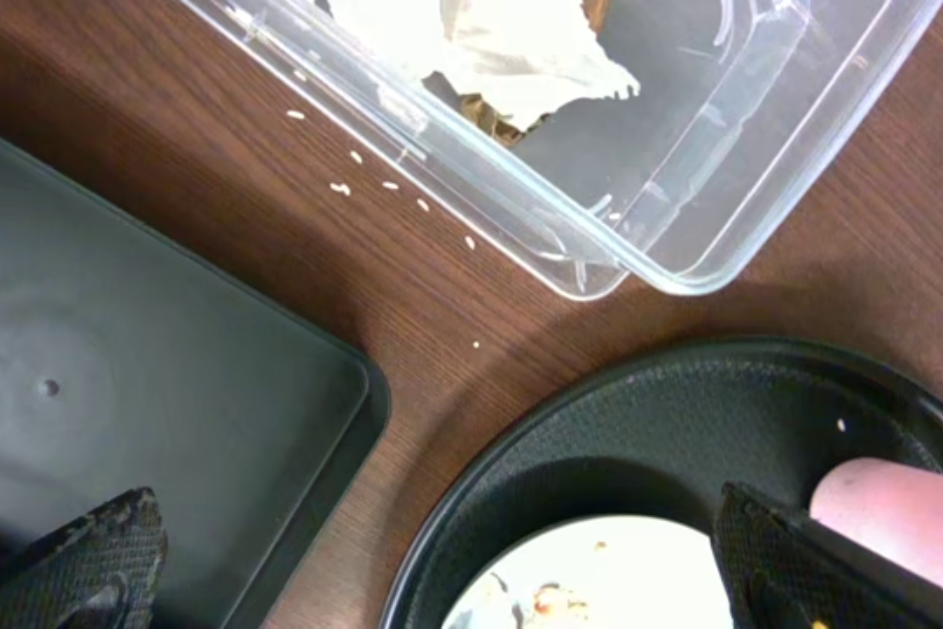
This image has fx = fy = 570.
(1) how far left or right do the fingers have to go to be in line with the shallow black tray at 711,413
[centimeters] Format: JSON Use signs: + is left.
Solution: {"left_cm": -13.9}
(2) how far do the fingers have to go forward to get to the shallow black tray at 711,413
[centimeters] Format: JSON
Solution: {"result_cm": 16.8}
